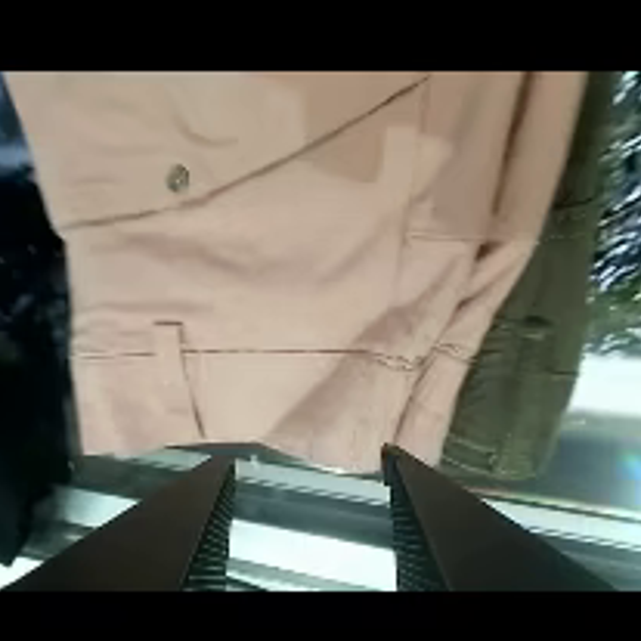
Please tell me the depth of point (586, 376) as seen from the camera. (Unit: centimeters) 29.1 cm
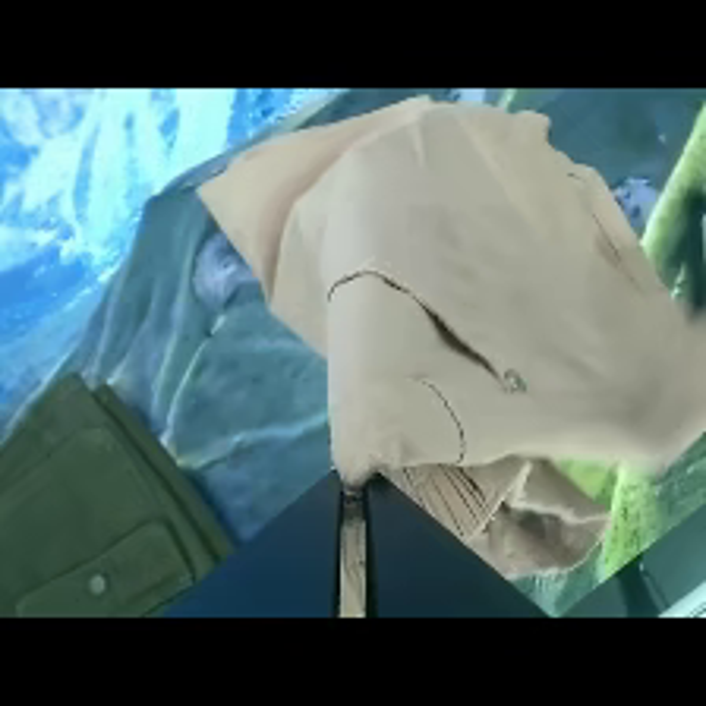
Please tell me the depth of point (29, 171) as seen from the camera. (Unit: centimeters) 64.9 cm
